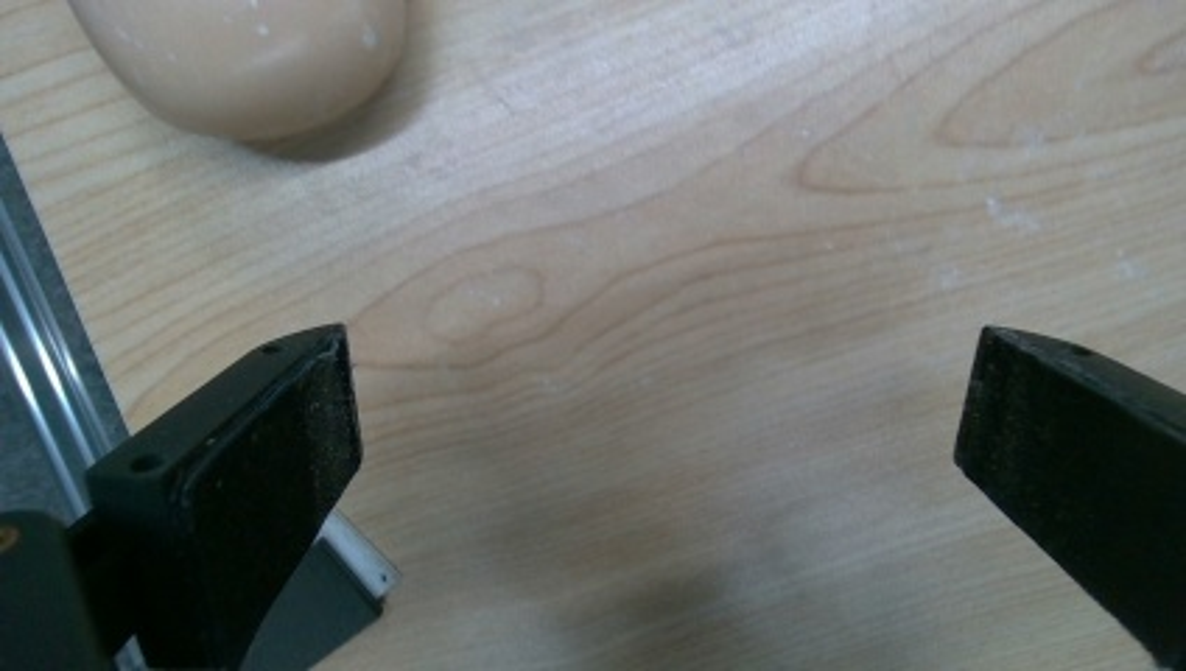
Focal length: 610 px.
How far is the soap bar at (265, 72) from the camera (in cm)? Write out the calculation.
Real size ~ 4.3 cm
Endpoints: (116, 72), (390, 72)
Size in the image = 390 - 116 = 274 px
Distance from the camera = focal length * real size / size in the image = 610 * 4.3 / 274 = 9.6 cm
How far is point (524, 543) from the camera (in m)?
0.126
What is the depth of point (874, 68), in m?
0.114
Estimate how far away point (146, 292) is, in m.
0.122
